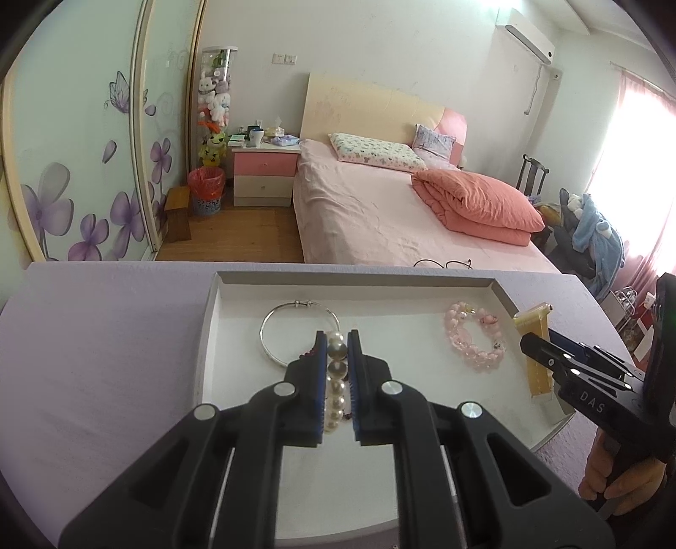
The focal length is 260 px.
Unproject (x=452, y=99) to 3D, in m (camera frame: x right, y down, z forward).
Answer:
(1.059, -1.613, 1.802)

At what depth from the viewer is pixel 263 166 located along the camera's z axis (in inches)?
63.77

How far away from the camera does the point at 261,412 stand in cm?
6.1

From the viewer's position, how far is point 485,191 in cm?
111.2

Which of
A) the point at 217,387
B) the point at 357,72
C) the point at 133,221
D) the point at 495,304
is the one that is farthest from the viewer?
the point at 357,72

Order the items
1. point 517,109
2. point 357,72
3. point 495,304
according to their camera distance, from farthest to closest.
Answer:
point 517,109 > point 357,72 > point 495,304

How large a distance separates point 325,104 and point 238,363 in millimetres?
1998

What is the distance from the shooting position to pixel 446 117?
1.865 m

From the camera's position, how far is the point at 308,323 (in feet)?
0.755

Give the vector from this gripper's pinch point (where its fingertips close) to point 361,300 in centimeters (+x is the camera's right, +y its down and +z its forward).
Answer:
(2.5, -1.0, 13.0)

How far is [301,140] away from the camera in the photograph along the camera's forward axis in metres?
1.765

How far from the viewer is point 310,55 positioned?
1403 mm

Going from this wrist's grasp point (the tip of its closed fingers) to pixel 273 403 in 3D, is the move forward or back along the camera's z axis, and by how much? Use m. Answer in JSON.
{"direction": "back", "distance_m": 0.065}

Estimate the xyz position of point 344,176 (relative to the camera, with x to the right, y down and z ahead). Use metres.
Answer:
(0.041, -0.554, 1.382)

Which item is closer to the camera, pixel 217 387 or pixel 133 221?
pixel 217 387

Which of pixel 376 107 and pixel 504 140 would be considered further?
pixel 504 140

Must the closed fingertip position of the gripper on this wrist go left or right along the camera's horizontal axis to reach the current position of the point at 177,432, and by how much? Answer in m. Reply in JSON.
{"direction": "left", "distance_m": 0.041}

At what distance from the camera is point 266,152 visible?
1.558 metres

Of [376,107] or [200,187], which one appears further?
[376,107]

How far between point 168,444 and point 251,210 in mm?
1882

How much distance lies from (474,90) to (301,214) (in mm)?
2109

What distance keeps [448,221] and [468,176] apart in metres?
0.336

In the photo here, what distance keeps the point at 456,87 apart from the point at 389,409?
2.641m

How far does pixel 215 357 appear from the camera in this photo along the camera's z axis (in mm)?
184

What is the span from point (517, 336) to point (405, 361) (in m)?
0.159

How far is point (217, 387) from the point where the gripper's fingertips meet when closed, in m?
0.107

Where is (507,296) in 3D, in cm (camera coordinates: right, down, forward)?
(21.6, 2.6, 27.7)
